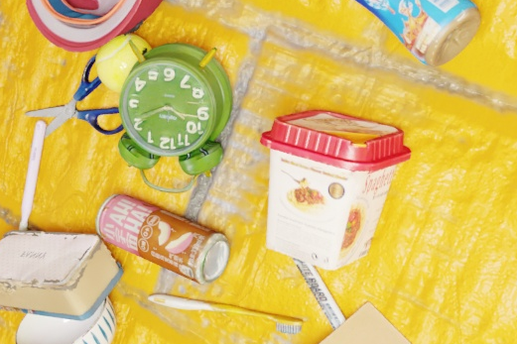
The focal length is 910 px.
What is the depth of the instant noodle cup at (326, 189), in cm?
84.1
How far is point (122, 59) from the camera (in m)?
0.968
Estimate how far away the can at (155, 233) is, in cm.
97.8
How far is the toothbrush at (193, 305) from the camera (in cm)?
96.1
